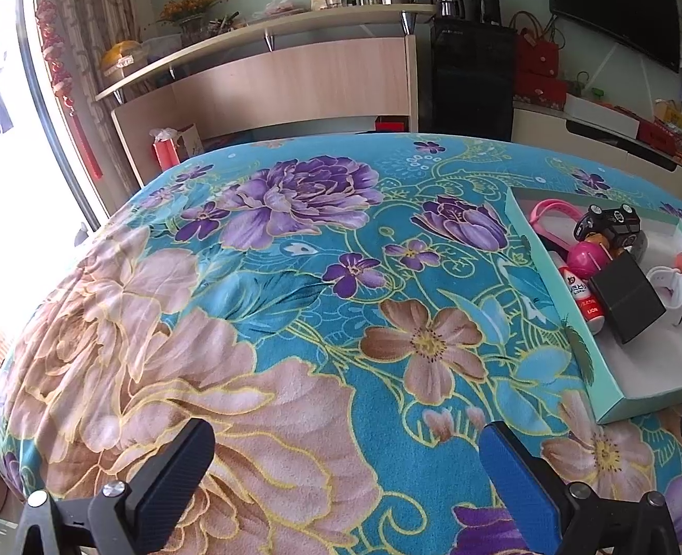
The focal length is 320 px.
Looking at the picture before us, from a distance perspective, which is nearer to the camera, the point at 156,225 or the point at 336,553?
the point at 336,553

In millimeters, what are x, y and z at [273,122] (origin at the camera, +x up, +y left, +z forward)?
(804, 340, 1477)

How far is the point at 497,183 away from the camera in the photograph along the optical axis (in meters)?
0.34

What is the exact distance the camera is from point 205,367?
0.617ft

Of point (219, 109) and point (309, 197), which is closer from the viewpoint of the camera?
point (309, 197)

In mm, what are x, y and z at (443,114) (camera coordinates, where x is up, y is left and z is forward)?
(697, -417, 1163)

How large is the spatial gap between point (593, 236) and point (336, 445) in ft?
0.78

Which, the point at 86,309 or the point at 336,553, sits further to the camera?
the point at 86,309

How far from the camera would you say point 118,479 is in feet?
0.43

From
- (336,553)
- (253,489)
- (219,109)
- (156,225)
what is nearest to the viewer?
(336,553)

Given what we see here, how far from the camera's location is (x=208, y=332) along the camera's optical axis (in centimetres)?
21.0

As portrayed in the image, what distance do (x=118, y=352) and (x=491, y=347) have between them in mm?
275

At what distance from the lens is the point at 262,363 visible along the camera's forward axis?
0.19 m

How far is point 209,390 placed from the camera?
6.87 inches

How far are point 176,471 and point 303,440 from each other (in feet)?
0.28

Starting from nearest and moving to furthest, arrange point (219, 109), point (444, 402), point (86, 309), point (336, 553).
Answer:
point (336, 553), point (444, 402), point (86, 309), point (219, 109)

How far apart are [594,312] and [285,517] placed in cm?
22.1

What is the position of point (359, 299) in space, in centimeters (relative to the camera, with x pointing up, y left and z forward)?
(-1.5, -1.2, 21.7)

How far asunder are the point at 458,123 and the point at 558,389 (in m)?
1.30

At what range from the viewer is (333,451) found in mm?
141

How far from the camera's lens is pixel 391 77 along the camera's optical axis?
4.044 feet

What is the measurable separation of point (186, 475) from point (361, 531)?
3.38 inches

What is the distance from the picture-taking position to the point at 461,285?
219 mm
